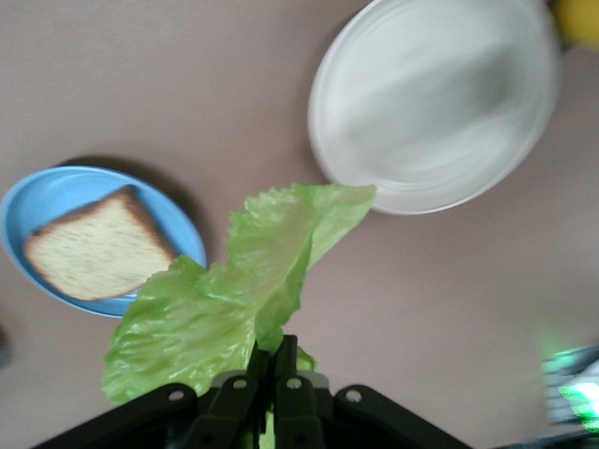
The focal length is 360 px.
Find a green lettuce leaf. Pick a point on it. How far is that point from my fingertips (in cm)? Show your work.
Where the fingertips would meet: pixel (277, 357), depth ≈ 16.4 cm
Green lettuce leaf: pixel (194, 322), depth ≈ 15.3 cm
Forward = object depth - fingertip depth = 15.3 - 16.4 = -1.1 cm
Right of the fingertips ≈ -3.5 cm
Down from the fingertips ≈ -1.9 cm
Distance = √(forward² + right² + down²) = √((-1.1)² + (-3.5)² + (-1.9)²) = 4.1 cm
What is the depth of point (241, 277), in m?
0.153
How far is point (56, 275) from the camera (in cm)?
38.6
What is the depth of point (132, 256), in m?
0.381
